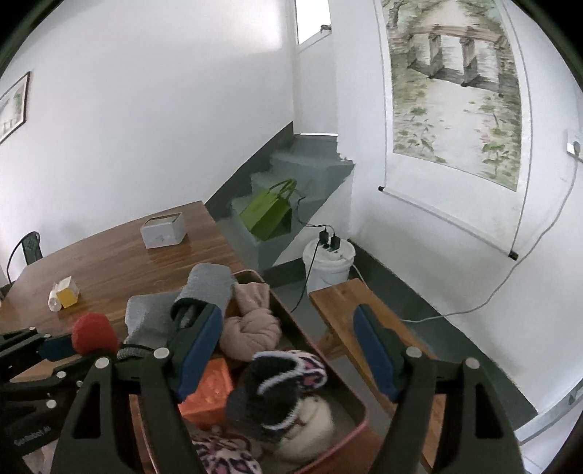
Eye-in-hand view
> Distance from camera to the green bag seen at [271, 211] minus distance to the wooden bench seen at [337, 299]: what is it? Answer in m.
The green bag seen at [271, 211] is farther by 0.48 m.
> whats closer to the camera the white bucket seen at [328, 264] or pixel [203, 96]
The white bucket seen at [328, 264].
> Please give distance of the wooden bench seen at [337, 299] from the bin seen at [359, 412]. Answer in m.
I'd say 0.63 m.
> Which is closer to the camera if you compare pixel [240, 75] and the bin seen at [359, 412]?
The bin seen at [359, 412] is nearer the lens.
